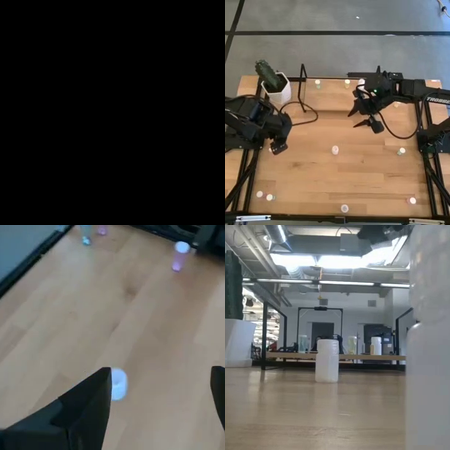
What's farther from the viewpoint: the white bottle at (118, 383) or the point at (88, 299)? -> It would be the point at (88, 299).
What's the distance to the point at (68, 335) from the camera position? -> 0.447 m, roughly.
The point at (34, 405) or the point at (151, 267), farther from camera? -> The point at (151, 267), I'd say.
